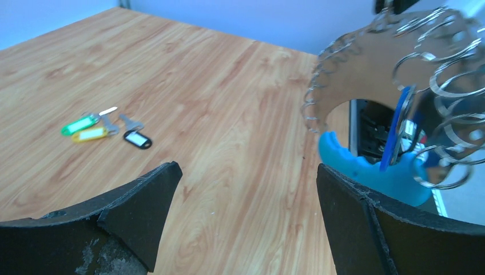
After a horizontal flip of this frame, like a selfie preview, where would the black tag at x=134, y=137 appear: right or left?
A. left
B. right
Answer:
B
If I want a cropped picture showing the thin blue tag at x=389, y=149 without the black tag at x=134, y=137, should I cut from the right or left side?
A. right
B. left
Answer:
B
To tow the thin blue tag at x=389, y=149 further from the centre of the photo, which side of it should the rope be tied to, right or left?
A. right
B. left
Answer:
A
